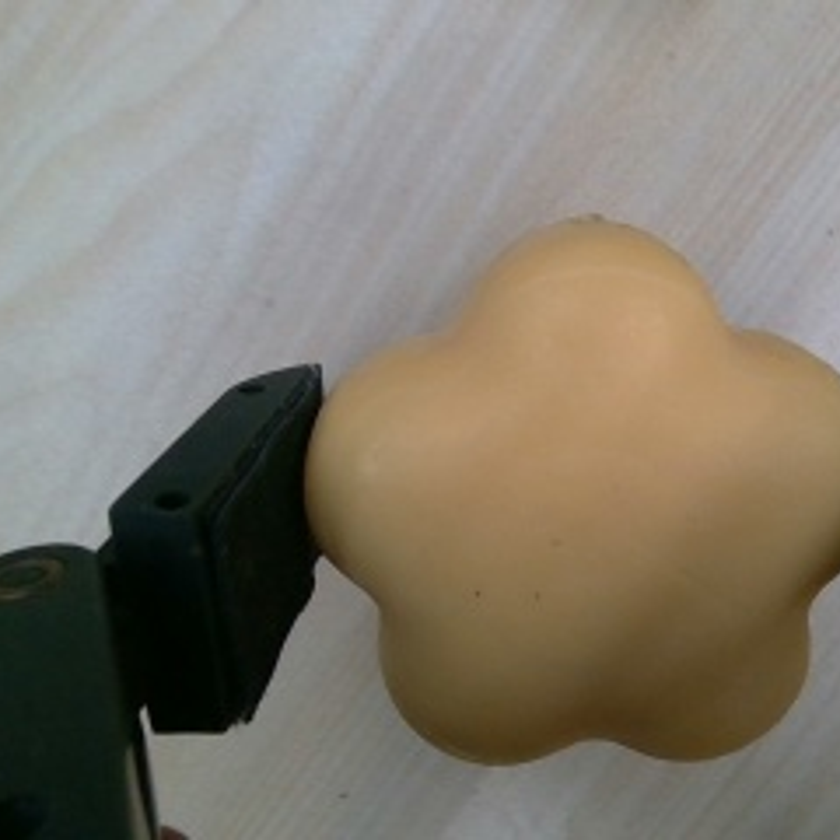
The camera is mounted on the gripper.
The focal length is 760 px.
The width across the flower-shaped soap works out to 5.4 cm.
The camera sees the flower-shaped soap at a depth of 6.9 cm.
